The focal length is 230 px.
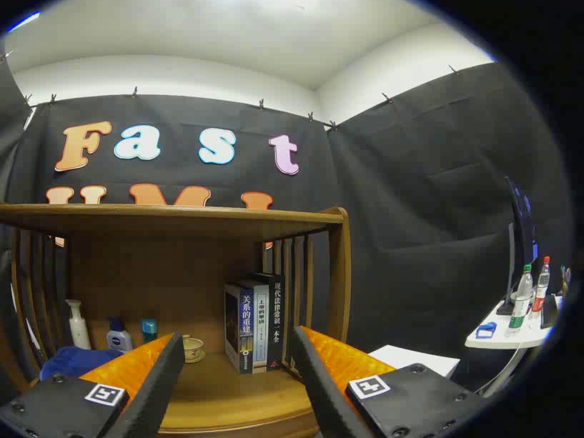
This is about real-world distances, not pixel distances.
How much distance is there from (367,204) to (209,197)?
0.874 m

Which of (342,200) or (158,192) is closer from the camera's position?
(158,192)

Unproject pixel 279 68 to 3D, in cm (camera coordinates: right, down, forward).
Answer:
(-0.3, -179.0, 193.7)

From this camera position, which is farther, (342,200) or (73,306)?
(342,200)

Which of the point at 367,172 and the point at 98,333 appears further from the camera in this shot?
the point at 367,172

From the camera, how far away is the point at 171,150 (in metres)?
1.045

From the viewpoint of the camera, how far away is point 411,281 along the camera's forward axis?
1.047m

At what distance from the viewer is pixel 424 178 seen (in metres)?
1.079

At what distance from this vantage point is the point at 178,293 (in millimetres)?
532

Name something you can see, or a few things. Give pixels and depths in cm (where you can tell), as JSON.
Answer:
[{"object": "blue cloth", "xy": [79, 361], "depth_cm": 22.8}, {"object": "white side table", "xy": [510, 331]}, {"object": "wooden countertop", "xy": [229, 390], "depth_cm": 34.1}, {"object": "shelf board", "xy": [160, 220]}, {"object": "saucer", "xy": [192, 349], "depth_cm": 43.6}]

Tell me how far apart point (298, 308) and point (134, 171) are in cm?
101.5

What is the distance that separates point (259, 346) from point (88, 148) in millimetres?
1263

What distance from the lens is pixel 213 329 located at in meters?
0.555

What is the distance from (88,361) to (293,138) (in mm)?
1630

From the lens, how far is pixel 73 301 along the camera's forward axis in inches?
12.99

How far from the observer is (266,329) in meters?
0.456

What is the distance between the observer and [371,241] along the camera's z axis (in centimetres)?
124.9

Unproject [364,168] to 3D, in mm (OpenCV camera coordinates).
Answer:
(462, -358, 1392)
